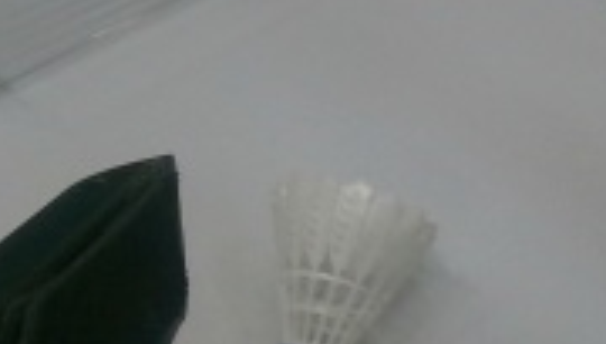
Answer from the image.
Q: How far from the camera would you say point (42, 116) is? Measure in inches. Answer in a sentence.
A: The range from the camera to point (42, 116) is 14.1 in.
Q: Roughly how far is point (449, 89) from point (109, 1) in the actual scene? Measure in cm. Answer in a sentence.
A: From point (449, 89) to point (109, 1) it is 17.8 cm.
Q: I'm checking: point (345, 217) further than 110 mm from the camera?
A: Yes.
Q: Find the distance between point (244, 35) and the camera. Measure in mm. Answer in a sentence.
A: Point (244, 35) lies at roughly 395 mm from the camera.
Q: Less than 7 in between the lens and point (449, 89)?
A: No.
